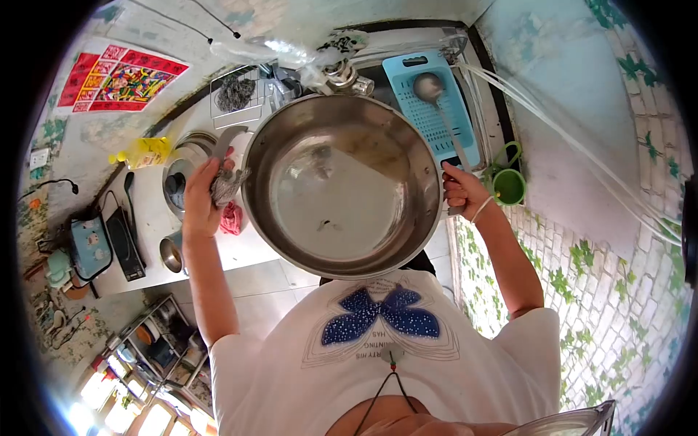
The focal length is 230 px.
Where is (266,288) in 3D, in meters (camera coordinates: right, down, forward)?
(-0.726, 0.450, 1.621)

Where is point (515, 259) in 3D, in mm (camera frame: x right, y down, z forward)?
(258, 46, 301)

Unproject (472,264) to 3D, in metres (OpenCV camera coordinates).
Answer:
(0.640, 0.184, 1.136)

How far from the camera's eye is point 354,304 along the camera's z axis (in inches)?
11.99

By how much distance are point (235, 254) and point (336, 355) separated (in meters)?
0.614

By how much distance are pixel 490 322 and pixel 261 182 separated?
47.48 inches

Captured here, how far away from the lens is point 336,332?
0.830 ft

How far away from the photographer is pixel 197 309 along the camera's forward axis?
10.72 inches

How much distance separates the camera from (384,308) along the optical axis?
27.4cm

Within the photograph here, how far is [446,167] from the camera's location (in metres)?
0.382

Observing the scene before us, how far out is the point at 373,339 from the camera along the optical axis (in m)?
0.234

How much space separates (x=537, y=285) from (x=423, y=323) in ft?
0.776

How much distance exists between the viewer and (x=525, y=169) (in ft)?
1.597

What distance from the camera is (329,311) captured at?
0.947 feet

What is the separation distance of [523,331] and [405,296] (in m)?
0.180

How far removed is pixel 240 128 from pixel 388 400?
1.363 ft

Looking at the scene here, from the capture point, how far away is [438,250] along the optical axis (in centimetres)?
154.4
